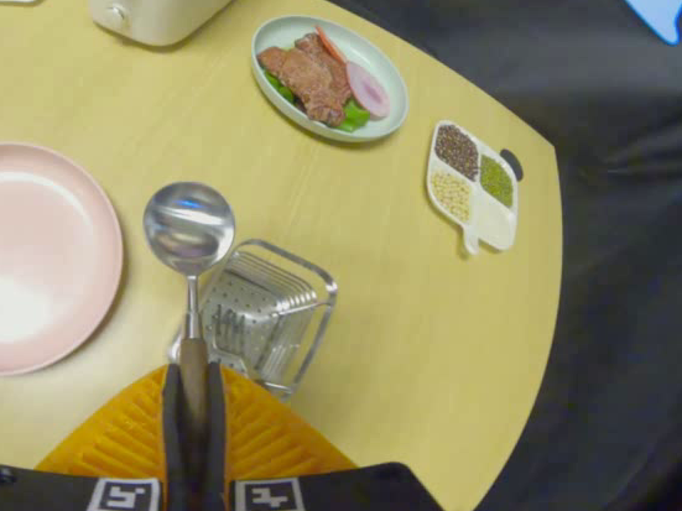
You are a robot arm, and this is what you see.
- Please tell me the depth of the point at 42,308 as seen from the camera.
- 0.252 m
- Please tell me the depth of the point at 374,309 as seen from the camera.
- 0.414 m
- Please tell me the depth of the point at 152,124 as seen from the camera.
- 0.348 m
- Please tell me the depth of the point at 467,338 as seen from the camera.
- 0.468 m
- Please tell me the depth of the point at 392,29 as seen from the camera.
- 0.628 m
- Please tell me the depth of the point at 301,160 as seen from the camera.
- 0.416 m
